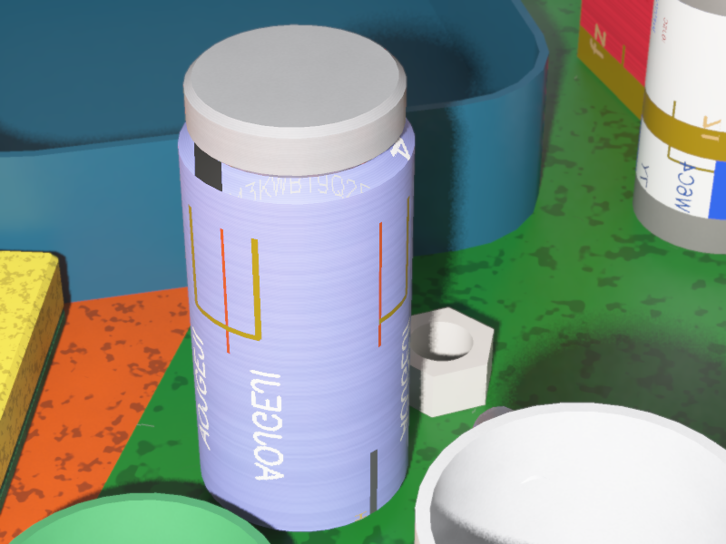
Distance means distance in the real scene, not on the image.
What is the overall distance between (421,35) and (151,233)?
21.0cm

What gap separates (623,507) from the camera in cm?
40.6

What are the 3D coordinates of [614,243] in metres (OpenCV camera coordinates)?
(0.092, -0.010, 0.647)

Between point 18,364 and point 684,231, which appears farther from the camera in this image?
point 684,231

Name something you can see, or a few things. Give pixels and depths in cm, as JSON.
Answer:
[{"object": "jar", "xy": [299, 273], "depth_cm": 46.2}]

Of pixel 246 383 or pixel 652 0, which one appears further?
pixel 652 0

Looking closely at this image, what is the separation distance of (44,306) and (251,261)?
0.448 feet

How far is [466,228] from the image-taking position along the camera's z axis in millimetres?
639

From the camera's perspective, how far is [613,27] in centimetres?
72.3

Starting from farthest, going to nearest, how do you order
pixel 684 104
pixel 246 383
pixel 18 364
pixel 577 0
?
pixel 577 0 > pixel 684 104 > pixel 18 364 > pixel 246 383

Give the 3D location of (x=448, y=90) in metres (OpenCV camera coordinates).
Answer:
(0.036, -0.075, 0.732)

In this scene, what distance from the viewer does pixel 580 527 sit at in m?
0.413

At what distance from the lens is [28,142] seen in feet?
2.289

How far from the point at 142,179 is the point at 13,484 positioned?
0.115 meters

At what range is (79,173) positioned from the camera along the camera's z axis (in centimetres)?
58.8

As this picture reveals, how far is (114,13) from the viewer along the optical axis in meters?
0.787

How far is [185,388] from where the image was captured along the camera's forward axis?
1.900 feet

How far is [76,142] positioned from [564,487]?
1.140 ft
